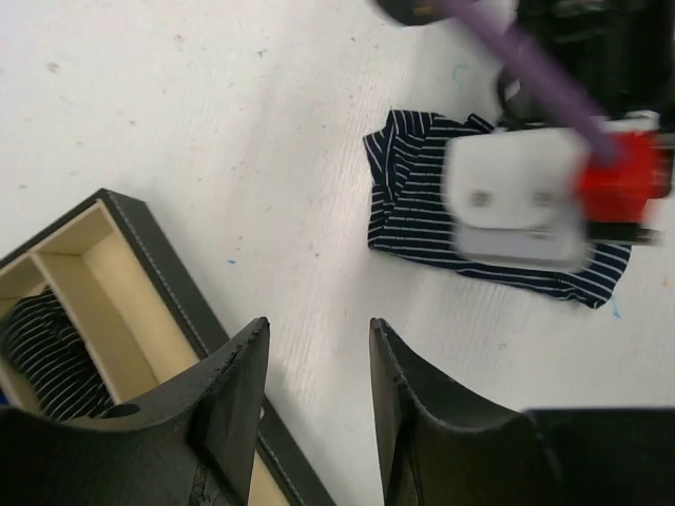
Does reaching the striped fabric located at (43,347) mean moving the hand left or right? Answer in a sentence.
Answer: From the hand's current position, the striped fabric located at (43,347) is to the left.
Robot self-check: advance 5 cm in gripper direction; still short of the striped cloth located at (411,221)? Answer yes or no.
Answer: yes
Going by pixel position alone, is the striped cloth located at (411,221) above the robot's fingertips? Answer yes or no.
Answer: Yes.
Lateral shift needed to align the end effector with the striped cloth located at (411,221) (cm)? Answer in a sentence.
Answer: Measured left/right from the fingertips, the striped cloth located at (411,221) sits 5.7 cm right.
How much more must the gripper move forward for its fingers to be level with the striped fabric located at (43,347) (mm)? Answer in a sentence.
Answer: Ignoring sideways offset, the striped fabric located at (43,347) is ahead of the fingertips along the tool axis by 50 mm.
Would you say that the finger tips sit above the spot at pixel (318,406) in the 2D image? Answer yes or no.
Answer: Yes.
